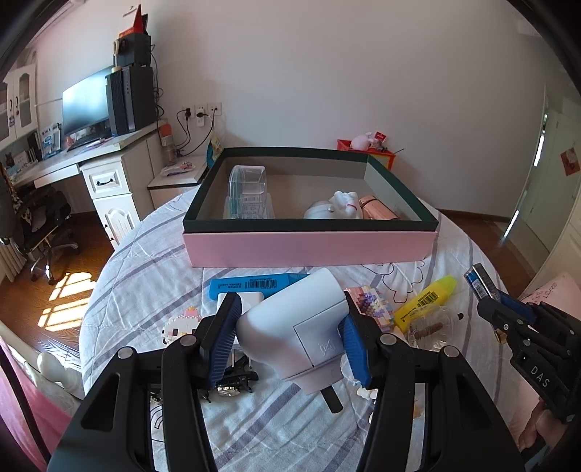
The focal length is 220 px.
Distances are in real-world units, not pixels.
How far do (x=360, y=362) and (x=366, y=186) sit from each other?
1.254 feet

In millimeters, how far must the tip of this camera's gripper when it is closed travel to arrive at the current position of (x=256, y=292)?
60

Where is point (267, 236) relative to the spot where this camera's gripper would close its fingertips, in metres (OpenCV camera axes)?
(-0.017, -0.037, 0.080)

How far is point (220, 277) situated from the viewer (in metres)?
0.218

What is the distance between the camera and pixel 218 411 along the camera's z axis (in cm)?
11.8

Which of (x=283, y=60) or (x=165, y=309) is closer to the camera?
(x=165, y=309)

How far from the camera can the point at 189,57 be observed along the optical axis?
90.4 cm

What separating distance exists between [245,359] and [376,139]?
1557 millimetres

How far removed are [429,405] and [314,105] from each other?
1.448m

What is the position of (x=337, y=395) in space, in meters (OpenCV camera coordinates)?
(0.038, 0.115, 0.133)

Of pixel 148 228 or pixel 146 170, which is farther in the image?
pixel 146 170

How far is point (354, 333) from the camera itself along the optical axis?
0.262 feet

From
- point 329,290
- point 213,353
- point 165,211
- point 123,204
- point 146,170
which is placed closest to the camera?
point 213,353

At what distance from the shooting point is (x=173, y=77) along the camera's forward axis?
0.962 metres

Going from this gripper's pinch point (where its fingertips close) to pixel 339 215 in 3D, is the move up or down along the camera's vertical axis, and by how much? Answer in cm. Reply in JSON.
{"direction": "up", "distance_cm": 6.0}

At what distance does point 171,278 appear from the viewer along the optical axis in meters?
0.210

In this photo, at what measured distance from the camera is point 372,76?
1070mm

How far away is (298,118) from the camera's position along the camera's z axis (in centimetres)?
123.9

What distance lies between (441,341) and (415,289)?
7.3 cm

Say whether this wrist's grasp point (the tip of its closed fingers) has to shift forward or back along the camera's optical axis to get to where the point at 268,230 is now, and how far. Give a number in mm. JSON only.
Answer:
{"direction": "forward", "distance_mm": 77}

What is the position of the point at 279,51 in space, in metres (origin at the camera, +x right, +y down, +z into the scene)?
(-0.037, -1.090, 0.961)

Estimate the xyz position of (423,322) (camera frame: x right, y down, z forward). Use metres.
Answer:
(0.120, 0.073, 0.158)

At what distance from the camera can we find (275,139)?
131.6 centimetres

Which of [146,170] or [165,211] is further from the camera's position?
[146,170]

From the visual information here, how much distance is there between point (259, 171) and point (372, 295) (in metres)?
0.161

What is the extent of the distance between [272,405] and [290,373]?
6.7 centimetres

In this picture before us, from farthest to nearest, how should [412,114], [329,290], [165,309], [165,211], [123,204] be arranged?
[412,114], [123,204], [165,211], [165,309], [329,290]
